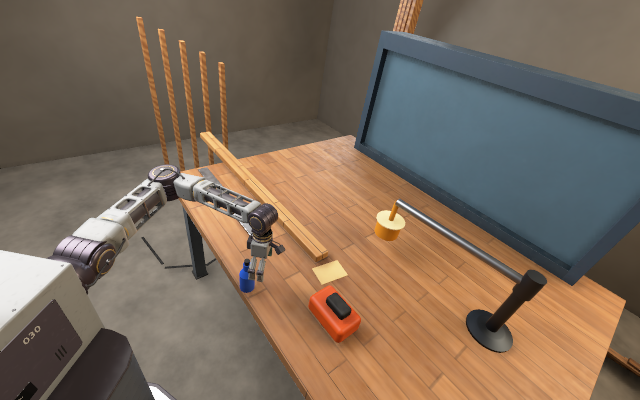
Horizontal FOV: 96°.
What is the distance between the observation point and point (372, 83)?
1.956 meters

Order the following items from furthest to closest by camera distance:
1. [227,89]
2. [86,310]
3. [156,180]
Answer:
[227,89], [156,180], [86,310]

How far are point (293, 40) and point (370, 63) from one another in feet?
3.479

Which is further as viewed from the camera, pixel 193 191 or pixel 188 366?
pixel 188 366

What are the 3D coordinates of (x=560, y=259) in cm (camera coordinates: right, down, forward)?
(118.6, 29.3, 144.1)

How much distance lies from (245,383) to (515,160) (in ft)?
6.040

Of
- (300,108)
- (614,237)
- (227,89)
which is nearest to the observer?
(614,237)

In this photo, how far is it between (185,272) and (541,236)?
220.6 centimetres

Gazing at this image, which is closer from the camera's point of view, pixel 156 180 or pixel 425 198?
pixel 156 180

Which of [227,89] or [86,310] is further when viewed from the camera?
[227,89]

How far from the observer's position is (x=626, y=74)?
6.786ft

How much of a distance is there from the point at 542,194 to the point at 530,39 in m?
1.774

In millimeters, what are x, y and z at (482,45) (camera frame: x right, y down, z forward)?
(1504, -1430, 2705)

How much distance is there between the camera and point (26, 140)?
2.718 m

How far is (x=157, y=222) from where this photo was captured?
245.5 centimetres

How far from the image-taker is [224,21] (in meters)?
3.211

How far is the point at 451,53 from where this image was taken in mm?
1516

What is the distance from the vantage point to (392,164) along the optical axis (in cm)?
201.7

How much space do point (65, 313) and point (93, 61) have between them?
298.8 centimetres

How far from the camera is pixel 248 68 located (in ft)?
12.028

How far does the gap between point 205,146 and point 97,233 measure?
3.017 m

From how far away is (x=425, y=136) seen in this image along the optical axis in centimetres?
181.9

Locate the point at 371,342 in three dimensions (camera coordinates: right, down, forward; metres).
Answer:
(0.180, 0.499, 1.023)
